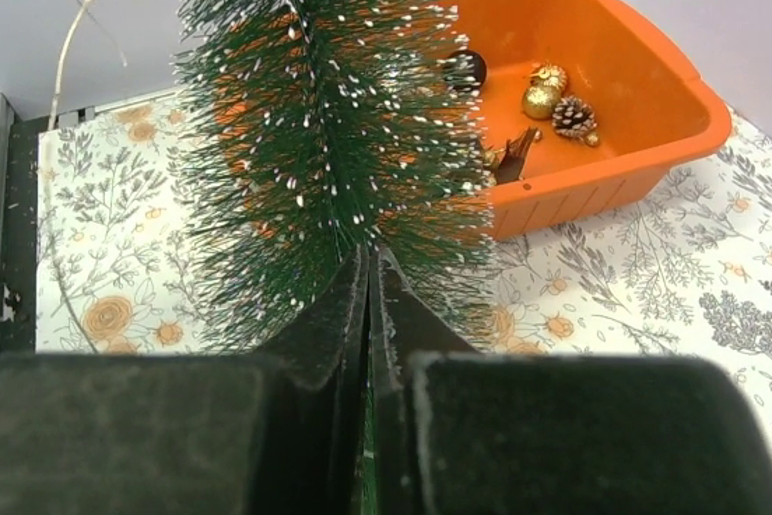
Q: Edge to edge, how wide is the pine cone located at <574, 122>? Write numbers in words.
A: Four centimetres
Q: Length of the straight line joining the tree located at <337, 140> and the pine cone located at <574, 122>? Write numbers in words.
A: Forty-four centimetres
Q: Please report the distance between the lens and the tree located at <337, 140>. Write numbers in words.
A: Fourteen centimetres
